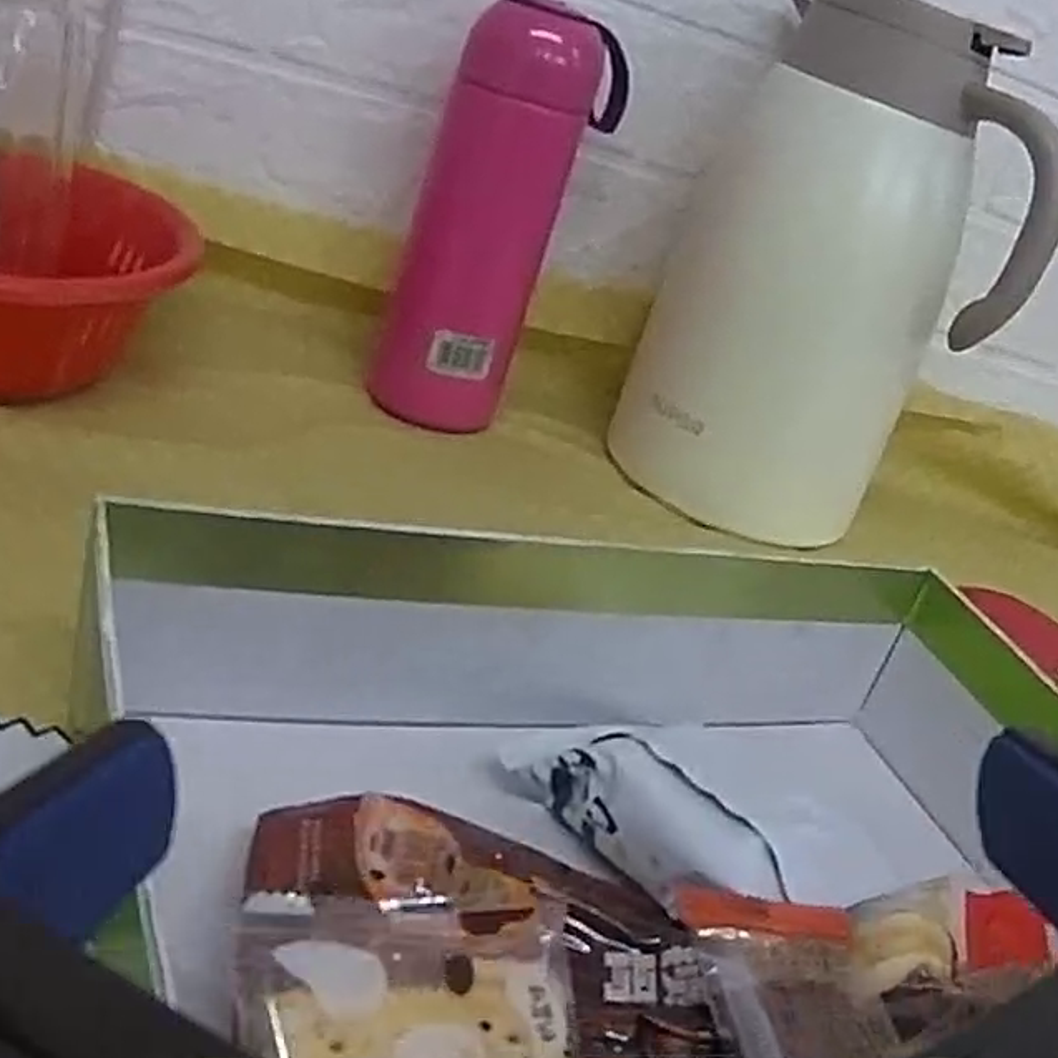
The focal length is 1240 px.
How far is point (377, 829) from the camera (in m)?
0.26
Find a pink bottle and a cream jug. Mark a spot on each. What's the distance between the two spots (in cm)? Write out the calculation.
Pink bottle: pixel (494, 211), depth ≈ 54.2 cm
Cream jug: pixel (826, 269), depth ≈ 53.9 cm
Gap across the image ≈ 14.9 cm
Depth gap = 54.2 - 53.9 = 0.3 cm
Total distance = √(gap across the image² + depth gap²) = √(14.9² + 0.3²) = 14.9 cm
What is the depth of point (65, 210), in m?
0.48
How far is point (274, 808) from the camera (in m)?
0.30
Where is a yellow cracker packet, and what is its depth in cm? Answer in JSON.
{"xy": [411, 1009], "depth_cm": 20.2}
